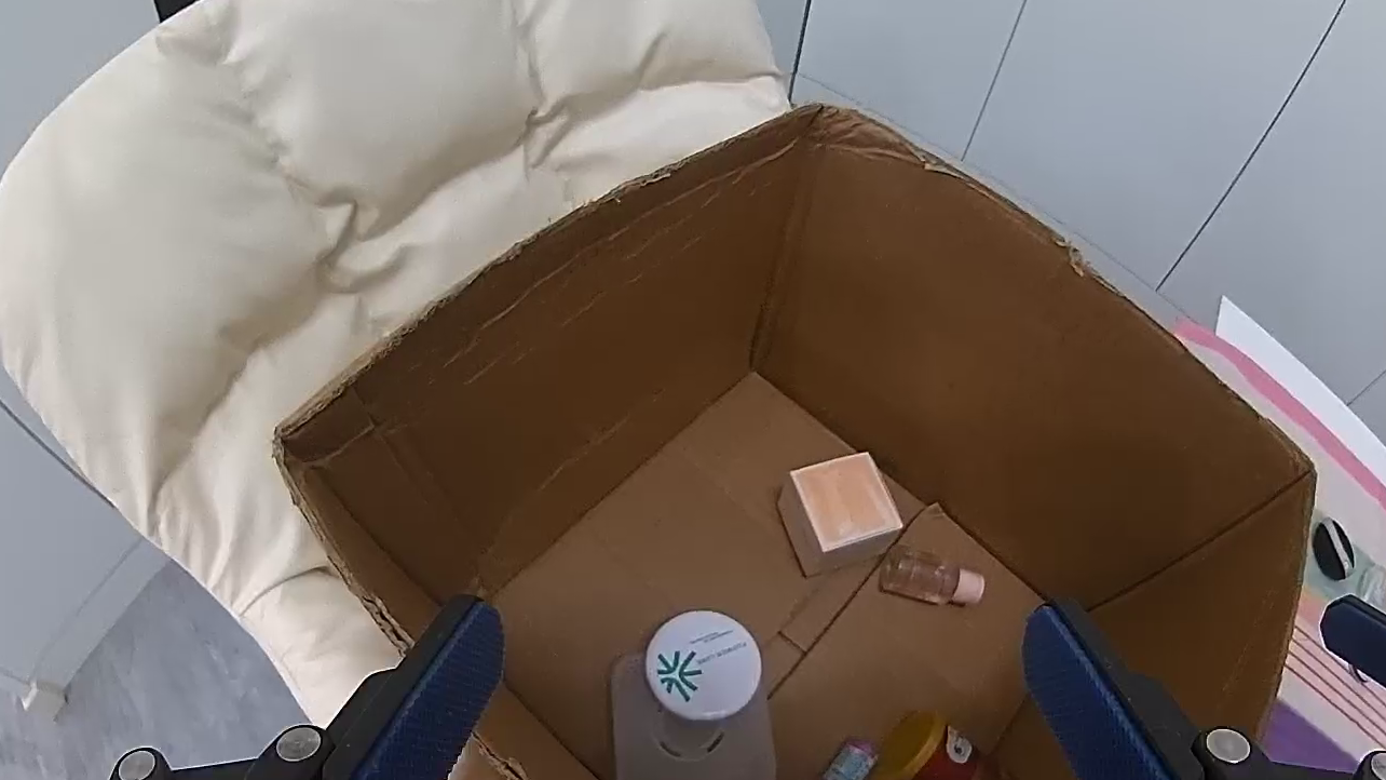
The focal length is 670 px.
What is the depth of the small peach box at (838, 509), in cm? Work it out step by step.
True size ≈ 5.8 cm
Edges: (824, 461), (854, 561)
Size in pixels = √((854 - 824)² + (561 - 461)²) = 104 px
Distance = focal length · true size / size in pixels = 670 · 5.8 / 104 = 37.4 cm
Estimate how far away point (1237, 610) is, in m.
0.22
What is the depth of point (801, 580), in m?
0.39
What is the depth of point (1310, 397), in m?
0.50
